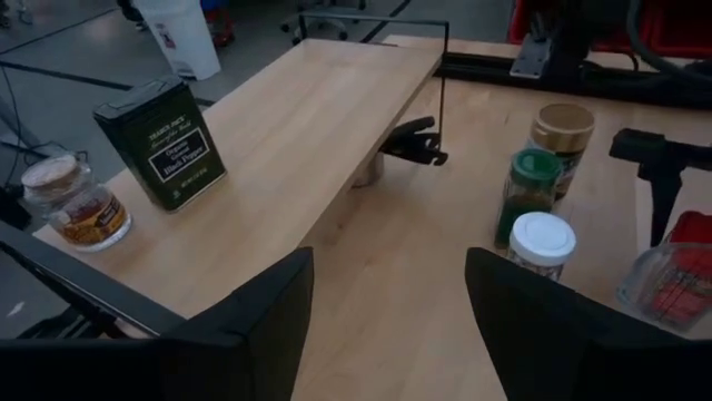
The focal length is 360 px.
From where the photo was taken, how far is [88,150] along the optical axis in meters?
2.064

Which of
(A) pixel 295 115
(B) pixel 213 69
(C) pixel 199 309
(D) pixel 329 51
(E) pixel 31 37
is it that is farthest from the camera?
(E) pixel 31 37

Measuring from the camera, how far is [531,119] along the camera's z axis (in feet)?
1.857

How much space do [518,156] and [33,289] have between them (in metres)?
1.803

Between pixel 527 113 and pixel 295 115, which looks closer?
pixel 295 115

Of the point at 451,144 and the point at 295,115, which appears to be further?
the point at 451,144

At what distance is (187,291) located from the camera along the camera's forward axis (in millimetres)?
220

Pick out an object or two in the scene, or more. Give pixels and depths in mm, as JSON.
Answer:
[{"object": "tiny jar", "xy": [72, 201], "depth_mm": 231}, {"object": "dark green tin", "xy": [165, 140], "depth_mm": 245}]

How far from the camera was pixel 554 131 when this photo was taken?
1.185 feet

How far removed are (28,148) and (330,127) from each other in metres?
2.581

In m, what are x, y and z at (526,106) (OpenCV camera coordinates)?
(0.280, -0.162, 0.595)

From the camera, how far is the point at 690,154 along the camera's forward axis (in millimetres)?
286

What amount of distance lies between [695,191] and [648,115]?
17.1cm

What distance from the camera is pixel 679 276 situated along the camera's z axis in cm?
25.8

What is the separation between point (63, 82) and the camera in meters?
2.787

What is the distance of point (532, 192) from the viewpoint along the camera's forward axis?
32.9cm

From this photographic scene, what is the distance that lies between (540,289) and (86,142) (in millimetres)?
2679

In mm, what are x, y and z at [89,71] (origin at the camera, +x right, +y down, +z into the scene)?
(-2188, -1076, 2899)
